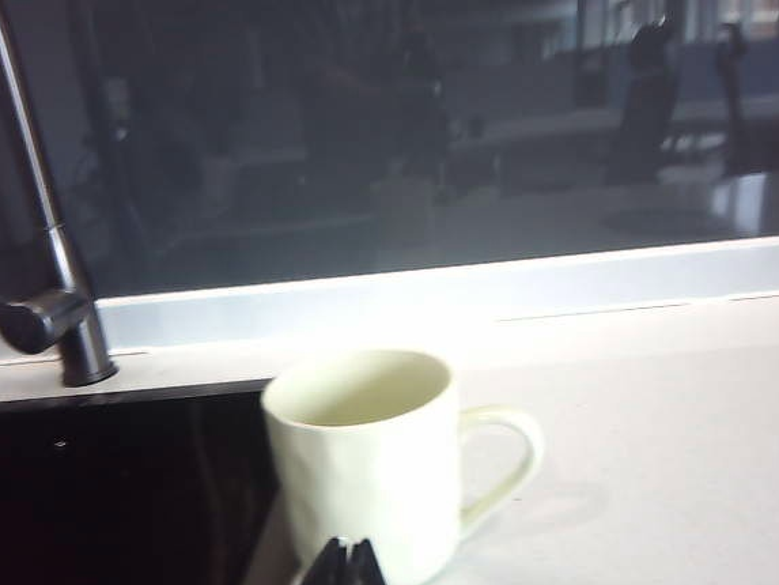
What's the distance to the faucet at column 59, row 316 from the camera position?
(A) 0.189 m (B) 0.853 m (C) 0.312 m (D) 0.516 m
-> D
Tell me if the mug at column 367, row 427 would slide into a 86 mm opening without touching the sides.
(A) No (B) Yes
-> A
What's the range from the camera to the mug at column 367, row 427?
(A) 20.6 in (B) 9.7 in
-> B
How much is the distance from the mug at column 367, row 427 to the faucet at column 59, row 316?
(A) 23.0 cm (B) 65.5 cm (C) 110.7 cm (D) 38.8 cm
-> D
